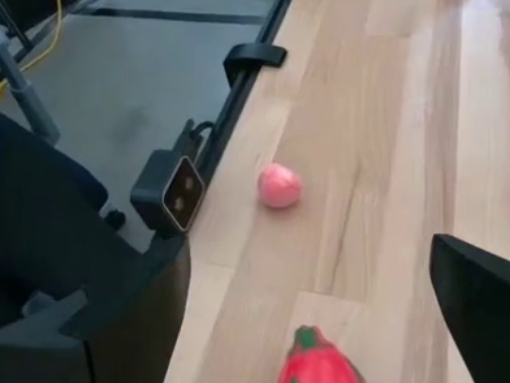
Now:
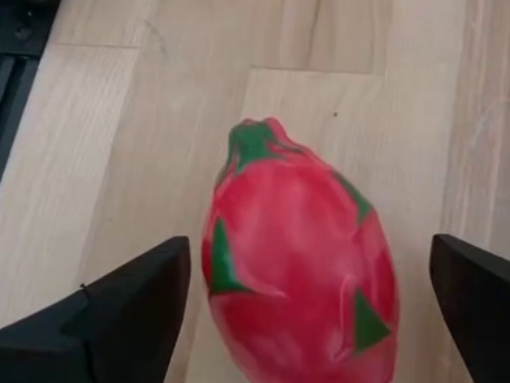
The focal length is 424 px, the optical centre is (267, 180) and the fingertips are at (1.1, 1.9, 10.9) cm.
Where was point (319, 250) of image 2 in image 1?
out of view
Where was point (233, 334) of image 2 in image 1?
out of view
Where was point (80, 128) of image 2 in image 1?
[196, 311]
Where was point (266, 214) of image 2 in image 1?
[315, 380]
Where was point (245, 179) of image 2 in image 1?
[303, 359]
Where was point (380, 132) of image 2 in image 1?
[369, 337]
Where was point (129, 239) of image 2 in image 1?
out of view
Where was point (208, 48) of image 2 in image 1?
[275, 274]
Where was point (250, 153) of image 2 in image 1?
[306, 344]
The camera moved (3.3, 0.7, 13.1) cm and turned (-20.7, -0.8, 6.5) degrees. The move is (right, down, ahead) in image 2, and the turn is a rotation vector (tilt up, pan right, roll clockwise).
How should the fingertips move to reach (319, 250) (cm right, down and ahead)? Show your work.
Same point in image 1: out of view, so can't triangulate
Estimated depth ≈ 8.6 cm
Right of the camera = (x − centre x) × depth / focal length = (319 − 267) × 8.6 / 424 = 1.1 cm
Down from the camera = (y − centre y) × depth / focal length = (250 − 180) × 8.6 / 424 = 1.4 cm
Offset = (right, down, depth) − fingertips = (1.1, 1.4, 8.6) − (1.1, 1.9, 10.9) = (0.0, -0.5, -2.3) cm
Between the fingers? maybe
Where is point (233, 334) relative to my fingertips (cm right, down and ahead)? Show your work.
Same point in image 1: out of view, so can't triangulate
Estimated depth ≈ 9.1 cm
Right of the camera = (x − centre x) × depth / focal length = (233 − 267) × 9.1 / 424 = -0.7 cm
Down from the camera = (y − centre y) × depth / focal length = (334 − 180) × 9.1 / 424 = 3.3 cm
Offset = (right, down, depth) − fingertips = (-0.7, 3.3, 9.1) − (1.1, 1.9, 10.9) = (-1.8, 1.4, -1.8) cm
Between the fingers? yes
